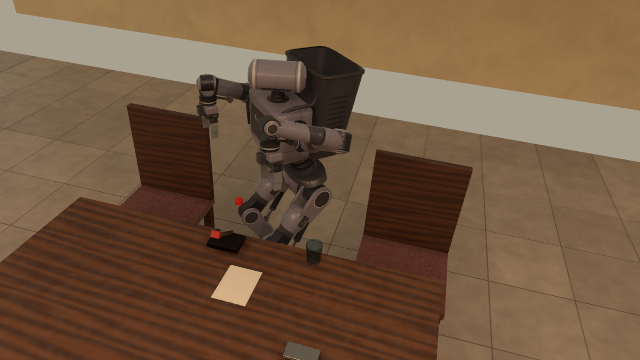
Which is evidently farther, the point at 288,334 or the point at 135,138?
the point at 135,138

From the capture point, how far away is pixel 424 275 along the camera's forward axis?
7.222 feet

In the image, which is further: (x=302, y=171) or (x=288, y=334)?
(x=302, y=171)

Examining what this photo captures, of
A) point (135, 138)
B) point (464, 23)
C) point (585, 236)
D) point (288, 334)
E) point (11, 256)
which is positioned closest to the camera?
point (288, 334)

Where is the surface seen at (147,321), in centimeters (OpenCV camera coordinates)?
(-57.4, 47.1, 153.6)

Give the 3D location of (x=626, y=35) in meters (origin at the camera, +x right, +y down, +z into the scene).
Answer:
(3.205, -1.511, 4.826)

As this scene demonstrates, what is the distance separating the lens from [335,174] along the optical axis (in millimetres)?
3697

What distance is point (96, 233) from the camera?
1.872 metres

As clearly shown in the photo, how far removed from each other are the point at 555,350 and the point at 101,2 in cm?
652.7

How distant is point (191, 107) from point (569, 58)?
409.5 centimetres

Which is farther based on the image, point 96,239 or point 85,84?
point 85,84

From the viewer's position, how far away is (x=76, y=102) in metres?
4.447

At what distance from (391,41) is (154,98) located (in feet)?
9.120

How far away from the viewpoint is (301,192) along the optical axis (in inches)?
91.30

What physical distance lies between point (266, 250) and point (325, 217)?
1.404 m

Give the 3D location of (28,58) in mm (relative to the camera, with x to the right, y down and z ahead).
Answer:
(-3335, -1390, 5280)

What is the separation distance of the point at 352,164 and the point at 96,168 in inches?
79.15

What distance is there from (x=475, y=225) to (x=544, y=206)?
2.195 ft

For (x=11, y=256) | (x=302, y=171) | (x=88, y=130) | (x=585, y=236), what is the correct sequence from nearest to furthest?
(x=11, y=256)
(x=302, y=171)
(x=585, y=236)
(x=88, y=130)

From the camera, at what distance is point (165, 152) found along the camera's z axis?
2.472 meters

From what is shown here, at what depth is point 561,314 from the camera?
264.3cm

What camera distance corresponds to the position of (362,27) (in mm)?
5490

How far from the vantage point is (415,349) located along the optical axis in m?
1.514
